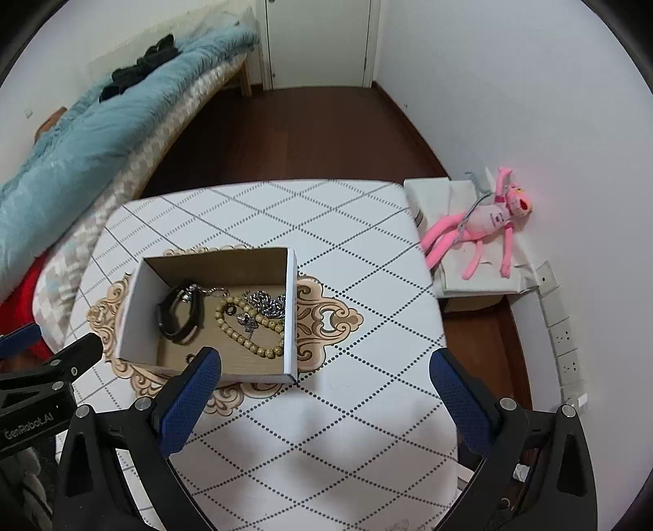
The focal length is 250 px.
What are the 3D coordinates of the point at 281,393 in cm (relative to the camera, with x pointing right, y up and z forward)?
(-4.4, -11.9, 23.8)

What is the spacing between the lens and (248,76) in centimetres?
149.6

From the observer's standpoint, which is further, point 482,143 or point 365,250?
point 482,143

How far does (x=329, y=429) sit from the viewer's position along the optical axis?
0.221 m

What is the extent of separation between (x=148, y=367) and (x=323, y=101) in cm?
194.9

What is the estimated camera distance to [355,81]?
5.524 ft

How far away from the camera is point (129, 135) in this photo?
39.8cm

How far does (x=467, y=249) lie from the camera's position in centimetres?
65.7

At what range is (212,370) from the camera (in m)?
0.098

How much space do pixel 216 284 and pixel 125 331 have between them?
0.412 feet

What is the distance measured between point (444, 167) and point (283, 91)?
4.956 ft

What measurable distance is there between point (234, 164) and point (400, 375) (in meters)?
1.231

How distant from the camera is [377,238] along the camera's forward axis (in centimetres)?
33.6

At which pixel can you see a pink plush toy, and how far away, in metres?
[488, 223], 0.606 metres

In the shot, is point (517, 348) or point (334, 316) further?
point (517, 348)

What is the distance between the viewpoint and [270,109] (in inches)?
57.39

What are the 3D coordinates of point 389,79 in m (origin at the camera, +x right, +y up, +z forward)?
(0.481, 1.463, 1.383)
